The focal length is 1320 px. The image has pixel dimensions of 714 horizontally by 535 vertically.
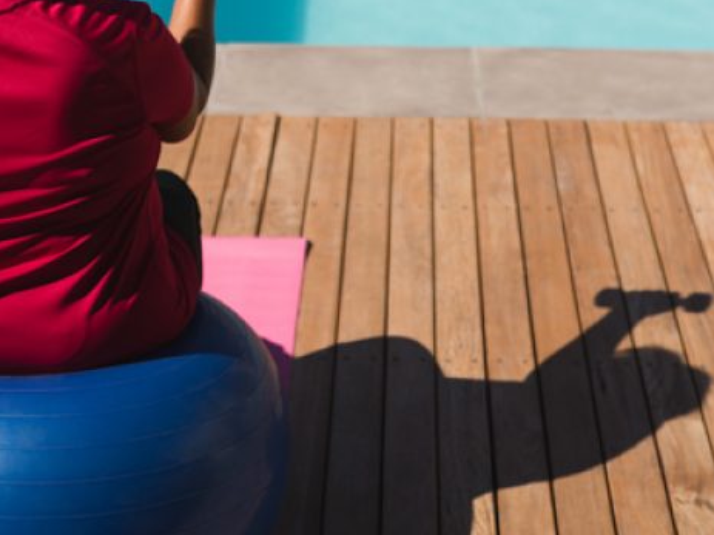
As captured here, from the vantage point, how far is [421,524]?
7.48 ft

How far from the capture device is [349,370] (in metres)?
2.62

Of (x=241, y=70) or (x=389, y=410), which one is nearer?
(x=389, y=410)

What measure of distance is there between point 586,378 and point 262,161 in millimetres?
1092

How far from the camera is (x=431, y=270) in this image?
9.52ft

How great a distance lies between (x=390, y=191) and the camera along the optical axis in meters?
3.18

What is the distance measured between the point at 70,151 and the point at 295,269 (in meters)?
1.32

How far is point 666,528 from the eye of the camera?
2.27 metres

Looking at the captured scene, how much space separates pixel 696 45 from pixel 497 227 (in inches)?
95.5

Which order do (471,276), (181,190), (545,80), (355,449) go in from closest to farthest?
(181,190)
(355,449)
(471,276)
(545,80)

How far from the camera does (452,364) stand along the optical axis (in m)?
2.64

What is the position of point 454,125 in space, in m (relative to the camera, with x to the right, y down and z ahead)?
(0.26, -0.37, 3.46)

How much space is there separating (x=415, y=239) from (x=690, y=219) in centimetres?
65

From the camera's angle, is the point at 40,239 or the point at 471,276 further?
the point at 471,276

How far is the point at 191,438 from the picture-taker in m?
1.79

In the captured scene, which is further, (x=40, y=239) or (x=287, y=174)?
(x=287, y=174)

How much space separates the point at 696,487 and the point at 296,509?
2.32 ft

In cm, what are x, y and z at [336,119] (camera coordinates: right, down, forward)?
(-5, -39, 348)

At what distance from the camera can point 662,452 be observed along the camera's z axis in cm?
243

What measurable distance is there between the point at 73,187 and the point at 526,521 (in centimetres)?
107

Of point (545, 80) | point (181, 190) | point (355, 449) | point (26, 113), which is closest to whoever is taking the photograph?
point (26, 113)

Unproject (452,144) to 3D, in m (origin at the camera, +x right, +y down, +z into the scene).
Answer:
(0.25, -0.32, 3.38)

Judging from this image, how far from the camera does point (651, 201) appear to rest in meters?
3.14
